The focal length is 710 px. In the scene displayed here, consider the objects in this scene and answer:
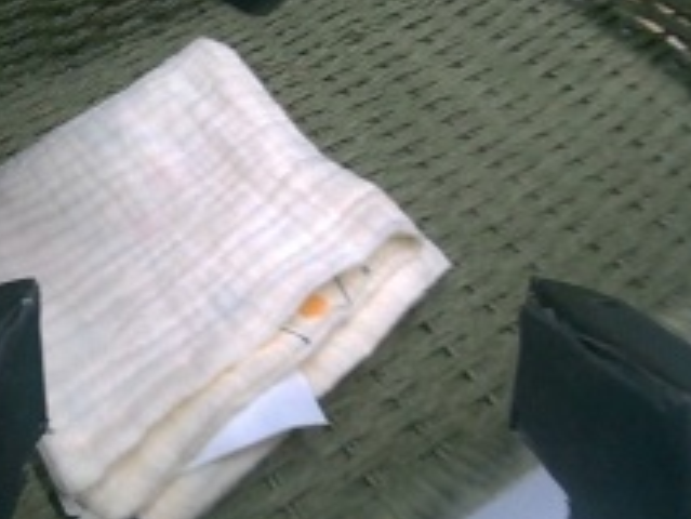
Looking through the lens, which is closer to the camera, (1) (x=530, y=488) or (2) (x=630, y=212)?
(1) (x=530, y=488)

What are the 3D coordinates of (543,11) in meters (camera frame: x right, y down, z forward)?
(0.092, -0.119, 0.365)

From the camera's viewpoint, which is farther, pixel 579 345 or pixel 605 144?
pixel 605 144

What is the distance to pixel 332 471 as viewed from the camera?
0.729 feet

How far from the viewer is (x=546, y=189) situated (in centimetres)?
30.0

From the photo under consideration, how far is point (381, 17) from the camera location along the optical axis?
1.156ft

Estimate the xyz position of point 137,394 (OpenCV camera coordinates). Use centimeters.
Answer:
(-6.3, 4.1, 20.7)

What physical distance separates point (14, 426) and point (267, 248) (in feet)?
0.54

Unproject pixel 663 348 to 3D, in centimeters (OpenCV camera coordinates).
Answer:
(3.4, 1.0, 8.4)

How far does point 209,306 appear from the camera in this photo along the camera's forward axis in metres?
0.23

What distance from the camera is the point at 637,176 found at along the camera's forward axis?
1.011 ft

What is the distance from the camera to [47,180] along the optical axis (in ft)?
0.81

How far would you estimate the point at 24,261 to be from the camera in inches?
9.23

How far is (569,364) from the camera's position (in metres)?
0.09

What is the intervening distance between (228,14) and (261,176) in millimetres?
127

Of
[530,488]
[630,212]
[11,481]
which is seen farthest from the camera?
[630,212]

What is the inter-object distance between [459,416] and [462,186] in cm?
10.0

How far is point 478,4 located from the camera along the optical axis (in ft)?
1.20

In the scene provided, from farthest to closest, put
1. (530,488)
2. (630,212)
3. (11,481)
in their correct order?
(630,212)
(530,488)
(11,481)

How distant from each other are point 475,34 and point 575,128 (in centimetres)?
6.9

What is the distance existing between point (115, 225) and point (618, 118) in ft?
0.71

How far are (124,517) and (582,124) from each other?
24.4cm
